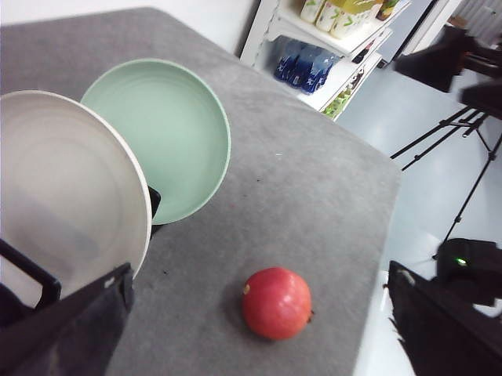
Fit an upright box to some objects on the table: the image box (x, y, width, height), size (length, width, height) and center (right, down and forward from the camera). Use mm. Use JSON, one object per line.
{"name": "red pomegranate", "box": [242, 267, 71, 73], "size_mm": [73, 69, 68], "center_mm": [25, 141, 418]}

